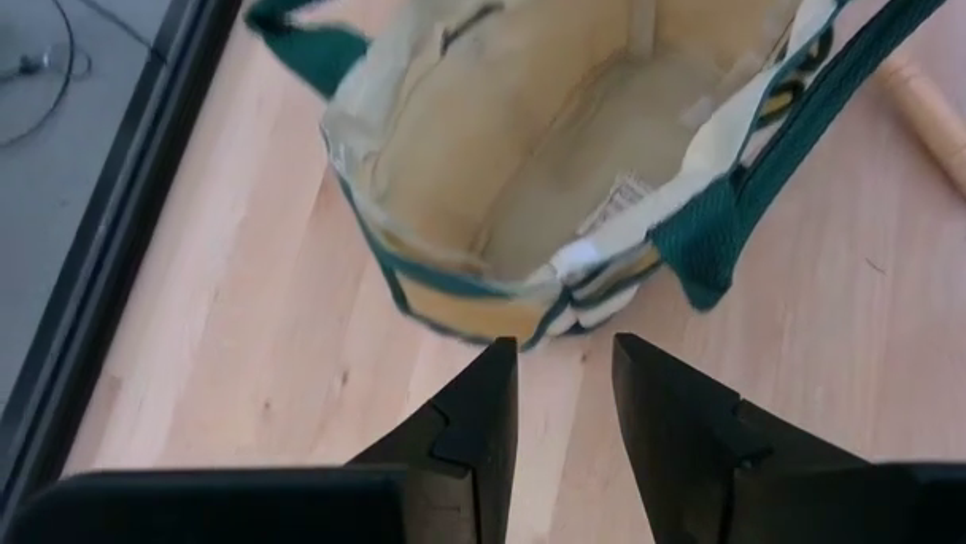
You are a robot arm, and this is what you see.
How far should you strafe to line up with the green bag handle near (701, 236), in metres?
For the fingers to line up with the green bag handle near (701, 236), the hand should shift 0.042 m to the right.
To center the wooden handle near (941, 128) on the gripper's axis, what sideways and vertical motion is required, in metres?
To line the gripper up with the wooden handle near (941, 128) in its own frame, it should move 0.202 m to the right and 0.032 m up.
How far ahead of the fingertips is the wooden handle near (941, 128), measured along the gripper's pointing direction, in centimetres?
The gripper's remaining advance to be level with the wooden handle near (941, 128) is 16.4 cm.
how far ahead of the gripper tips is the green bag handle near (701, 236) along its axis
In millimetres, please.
The fingertips would draw even with the green bag handle near (701, 236) after a forward move of 41 mm.
